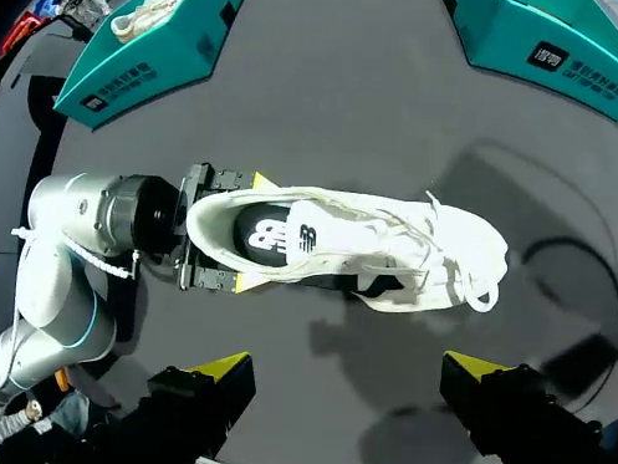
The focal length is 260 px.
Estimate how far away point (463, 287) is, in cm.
21.6
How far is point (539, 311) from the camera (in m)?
0.268
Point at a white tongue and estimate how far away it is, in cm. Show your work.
Location: (318, 228)
Endpoints: (286, 232), (374, 232)
Apparent span = 374 - 286 = 88 px
Physical span: about 6.6 cm
Depth = focal length * physical span / apparent span = 260 * 6.6 / 88 = 19.5 cm
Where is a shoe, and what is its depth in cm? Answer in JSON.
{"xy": [443, 250], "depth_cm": 20.9}
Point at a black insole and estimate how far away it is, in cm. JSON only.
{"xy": [260, 224], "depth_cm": 24.7}
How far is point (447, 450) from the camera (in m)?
0.273
